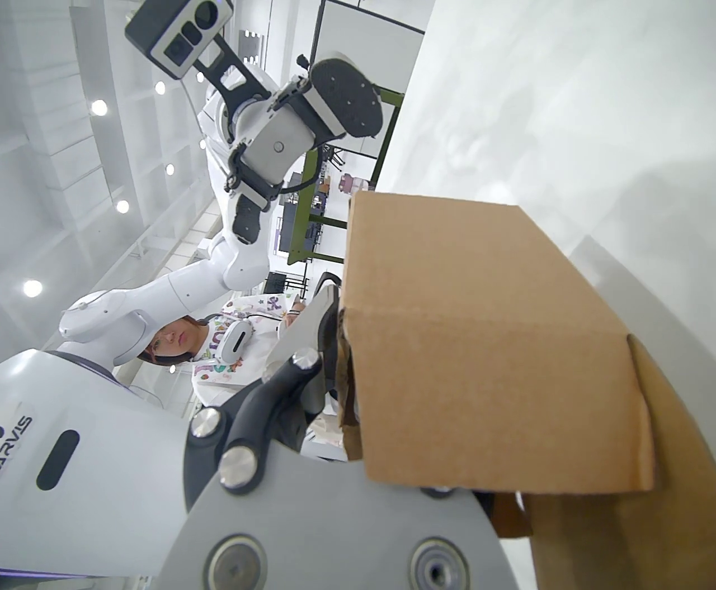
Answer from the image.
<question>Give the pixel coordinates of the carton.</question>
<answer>(476, 347)</answer>
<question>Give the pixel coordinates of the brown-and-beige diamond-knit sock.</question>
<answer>I can't see the brown-and-beige diamond-knit sock here.</answer>
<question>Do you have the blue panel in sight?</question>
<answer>No</answer>
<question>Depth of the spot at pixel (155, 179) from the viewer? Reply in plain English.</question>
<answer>The z-distance from the camera to the spot at pixel (155, 179) is 482.6 cm.</answer>
